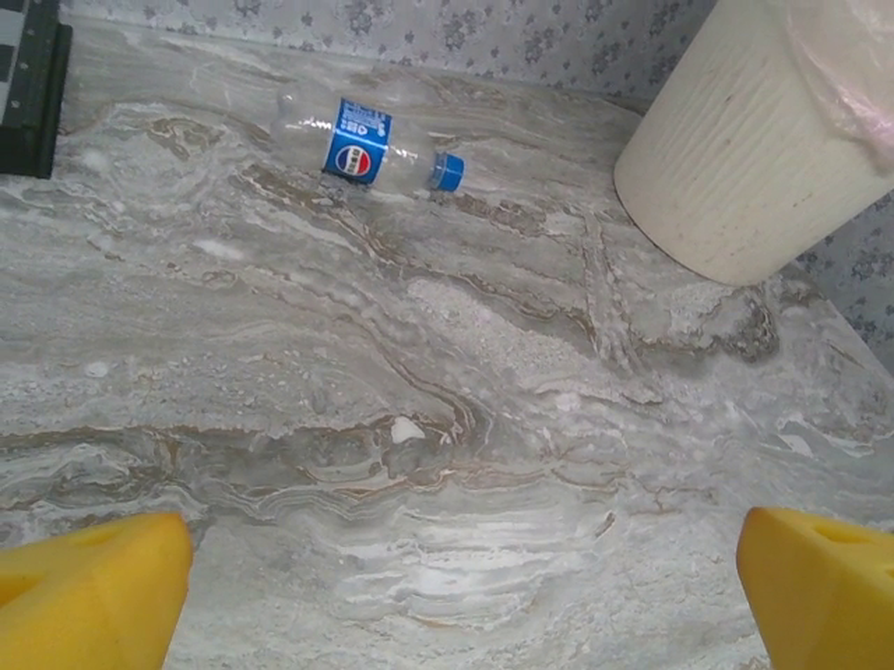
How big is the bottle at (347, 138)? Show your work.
Actual size ≈ 15.3 cm
Endpoints: (275, 120), (462, 167)
Size in the image = sqrt((462 - 275)^2 + (167 - 120)^2) = 193 px
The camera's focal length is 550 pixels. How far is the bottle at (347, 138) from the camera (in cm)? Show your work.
Depth = focal length * actual size / size in the image = 550 * 15.3 / 193 = 43.6 cm
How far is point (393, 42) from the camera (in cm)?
61.1
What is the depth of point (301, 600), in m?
0.274
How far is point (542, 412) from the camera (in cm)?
39.9
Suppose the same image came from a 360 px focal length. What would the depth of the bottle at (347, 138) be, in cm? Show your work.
Depth = focal length * actual size / size in the image = 360 * 15.3 / 193 = 28.5 cm
